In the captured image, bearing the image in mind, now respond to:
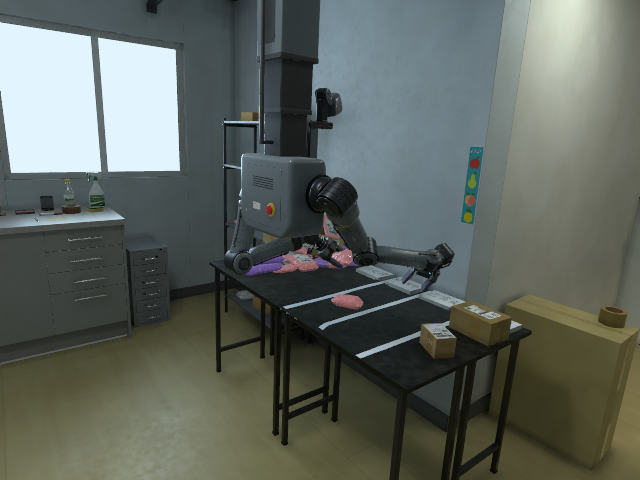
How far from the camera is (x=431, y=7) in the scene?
6.787 ft

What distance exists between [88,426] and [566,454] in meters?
2.453

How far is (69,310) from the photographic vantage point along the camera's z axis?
2.843m

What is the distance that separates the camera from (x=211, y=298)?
12.965ft

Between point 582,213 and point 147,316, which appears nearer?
point 582,213

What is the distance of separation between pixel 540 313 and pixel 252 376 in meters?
1.735

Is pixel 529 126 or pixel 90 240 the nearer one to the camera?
pixel 529 126

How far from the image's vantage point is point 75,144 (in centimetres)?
321.8

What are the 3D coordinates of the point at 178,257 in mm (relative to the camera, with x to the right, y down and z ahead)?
(-1279, 158, 3825)

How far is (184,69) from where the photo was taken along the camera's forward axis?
3.508m

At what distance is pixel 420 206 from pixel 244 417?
1498 mm

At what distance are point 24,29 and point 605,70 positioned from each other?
147.27 inches

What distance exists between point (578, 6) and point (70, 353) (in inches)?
144.58

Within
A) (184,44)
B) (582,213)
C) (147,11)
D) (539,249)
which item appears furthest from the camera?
(184,44)

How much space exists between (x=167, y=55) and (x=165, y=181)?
1025 mm

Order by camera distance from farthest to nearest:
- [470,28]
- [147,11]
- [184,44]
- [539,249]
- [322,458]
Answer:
[184,44], [147,11], [539,249], [322,458], [470,28]

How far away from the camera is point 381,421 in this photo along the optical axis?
92.35 inches

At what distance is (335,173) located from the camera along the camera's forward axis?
9.172 ft

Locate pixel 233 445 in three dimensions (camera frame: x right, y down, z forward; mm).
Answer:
(-432, 1027, 2116)

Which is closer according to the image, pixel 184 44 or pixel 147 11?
pixel 147 11

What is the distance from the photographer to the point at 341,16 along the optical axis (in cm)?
258.5

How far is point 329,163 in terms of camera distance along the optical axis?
2.834 m

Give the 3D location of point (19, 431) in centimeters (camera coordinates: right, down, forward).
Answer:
(-152.3, 97.0, 214.5)
